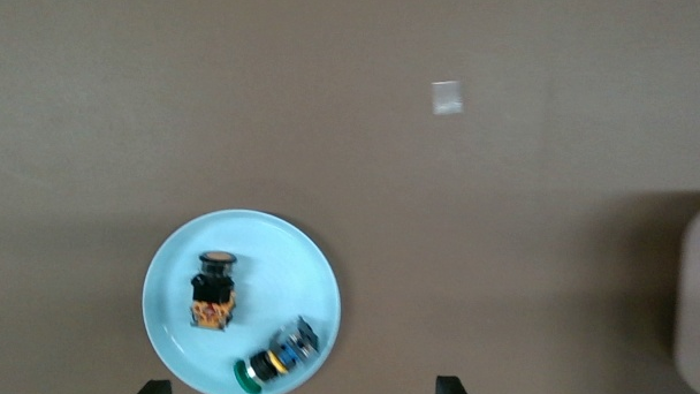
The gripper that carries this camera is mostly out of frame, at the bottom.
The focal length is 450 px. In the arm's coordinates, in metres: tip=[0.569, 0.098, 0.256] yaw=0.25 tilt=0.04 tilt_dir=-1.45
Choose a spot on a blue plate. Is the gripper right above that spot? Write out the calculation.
Blue plate: at (283, 277)
Going straight down, the gripper lands at: (326, 249)
Error right in the image ~ -0.042 m
Error up in the image ~ -0.026 m
Image right, in the arm's axes = (cos(yaw), sin(yaw)) = (cos(0.25), sin(0.25)) = (0.969, 0.247)
Image up, in the arm's axes = (-sin(yaw), cos(yaw)) = (-0.247, 0.969)
Move = error right * image right + error up * image up = -0.042 * (0.969, 0.247) + (-0.026) * (-0.247, 0.969) = (-0.034, -0.036) m
Target = tip + move = (0.569, 0.098) + (-0.034, -0.036) = (0.535, 0.062) m
Distance to move = sqrt((-0.034)**2 + (-0.036)**2) = 0.050 m
Lined up (within 0.02 m)? 0.050 >= 0.02, so no
